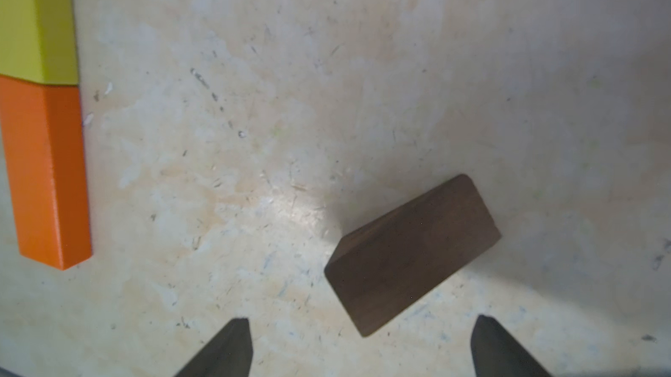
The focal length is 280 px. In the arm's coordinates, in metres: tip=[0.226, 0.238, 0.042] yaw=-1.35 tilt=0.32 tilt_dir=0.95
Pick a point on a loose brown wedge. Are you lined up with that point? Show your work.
Loose brown wedge: at (412, 252)
Where the gripper would land: (367, 319)
Error right in the picture ≈ 0.014 m
Error up in the picture ≈ 0.021 m
Picture right, in the arm's axes = (cos(yaw), sin(yaw)) = (cos(-1.35), sin(-1.35)) = (0.219, -0.976)
Picture up, in the arm's axes = (-sin(yaw), cos(yaw)) = (0.976, 0.219)
Move = error right × picture right + error up × picture up = 0.014 × (0.219, -0.976) + 0.021 × (0.976, 0.219) = (0.024, -0.009) m
Target = tip + move = (0.226, 0.238) + (0.024, -0.009) = (0.250, 0.229) m
Distance to move = √(0.024² + (-0.009)²) = 0.026 m
Lined up (within 0.02 m)? 0.026 ≥ 0.02, so no
